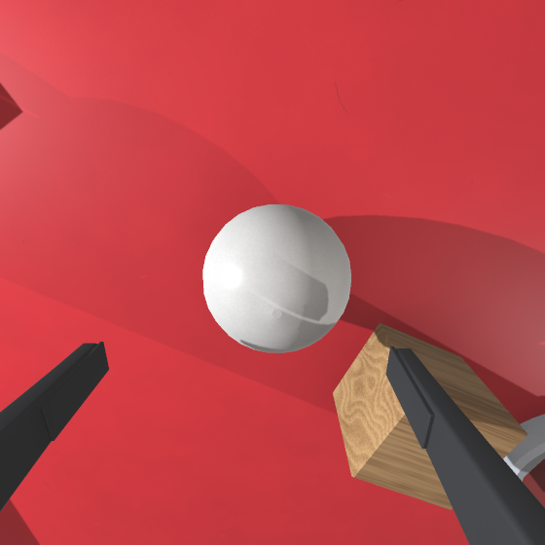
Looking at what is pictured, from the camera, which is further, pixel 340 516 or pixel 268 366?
pixel 340 516

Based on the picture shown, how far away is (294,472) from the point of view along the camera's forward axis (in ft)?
0.797

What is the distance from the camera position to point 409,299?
18.8 centimetres

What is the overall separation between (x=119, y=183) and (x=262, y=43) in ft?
0.314

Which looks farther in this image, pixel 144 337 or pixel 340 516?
pixel 340 516

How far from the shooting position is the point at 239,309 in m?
0.119

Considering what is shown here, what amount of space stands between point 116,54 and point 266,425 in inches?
9.09

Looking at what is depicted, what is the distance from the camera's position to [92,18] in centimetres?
13.9

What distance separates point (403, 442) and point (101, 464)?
0.222 m

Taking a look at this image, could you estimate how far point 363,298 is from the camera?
0.188 m

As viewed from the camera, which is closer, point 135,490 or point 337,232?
point 337,232

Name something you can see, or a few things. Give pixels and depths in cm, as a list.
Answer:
- block (387, 428): 14.9 cm
- ball (276, 278): 11.4 cm

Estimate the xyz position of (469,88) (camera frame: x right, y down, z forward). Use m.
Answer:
(0.091, -0.085, 0.147)

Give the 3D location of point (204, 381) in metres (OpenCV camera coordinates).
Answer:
(-0.045, 0.072, 0.212)

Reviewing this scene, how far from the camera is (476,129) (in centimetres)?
15.4

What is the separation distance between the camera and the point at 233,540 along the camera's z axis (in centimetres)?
27.5

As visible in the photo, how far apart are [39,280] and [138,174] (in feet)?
0.293

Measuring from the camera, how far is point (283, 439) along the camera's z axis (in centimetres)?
23.0
